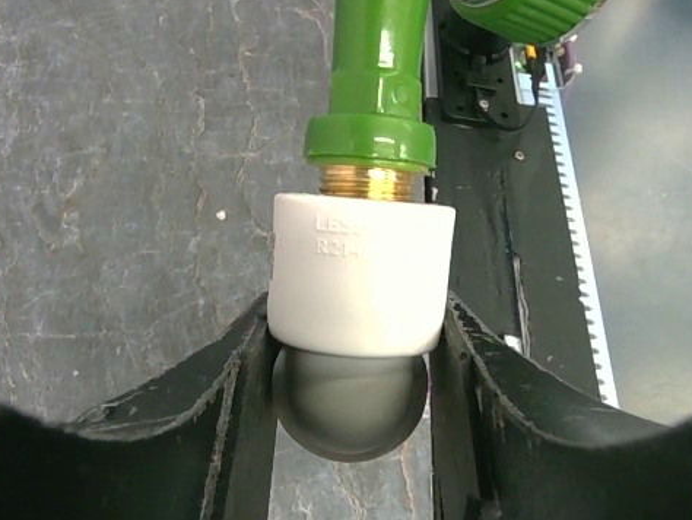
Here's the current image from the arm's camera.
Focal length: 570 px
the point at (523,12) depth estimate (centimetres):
13
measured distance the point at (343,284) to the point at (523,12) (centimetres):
8
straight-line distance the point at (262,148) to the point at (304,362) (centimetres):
36
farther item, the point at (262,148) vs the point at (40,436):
point at (262,148)
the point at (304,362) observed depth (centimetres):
10
